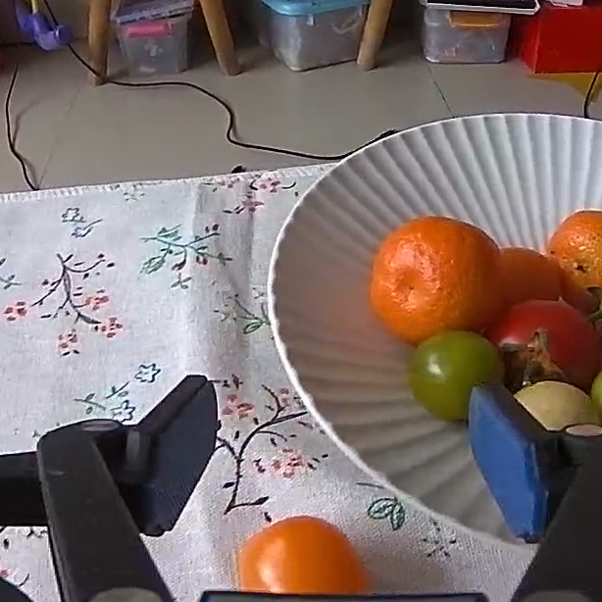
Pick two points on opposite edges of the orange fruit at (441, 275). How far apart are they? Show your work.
Actual size ≈ 4.0 cm
Endpoints: (369, 292), (499, 263)
Size in the image = √((499 − 369)² + (292 − 263)²) = 133 px
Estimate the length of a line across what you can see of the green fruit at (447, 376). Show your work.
Actual size ≈ 2.5 cm
Endpoints: (421, 404), (484, 338)
Size in the image = √((484 − 421)² + (404 − 338)²) = 91 px
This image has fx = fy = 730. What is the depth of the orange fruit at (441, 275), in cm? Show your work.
Distance from the camera = focal length × actual size ÷ size in the image = 730 × 4.0 ÷ 133 = 22.0 cm
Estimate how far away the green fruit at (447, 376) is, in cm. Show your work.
Distance from the camera = focal length × actual size ÷ size in the image = 730 × 2.5 ÷ 91 = 20.1 cm
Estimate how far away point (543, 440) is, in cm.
10.0
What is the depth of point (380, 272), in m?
0.22
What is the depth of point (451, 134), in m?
0.30
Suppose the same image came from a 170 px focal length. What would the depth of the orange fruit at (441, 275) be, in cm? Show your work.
Distance from the camera = focal length × actual size ÷ size in the image = 170 × 4.0 ÷ 133 = 5.1 cm
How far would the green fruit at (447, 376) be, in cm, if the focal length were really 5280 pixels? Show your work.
Distance from the camera = focal length × actual size ÷ size in the image = 5280 × 2.5 ÷ 91 = 145.1 cm
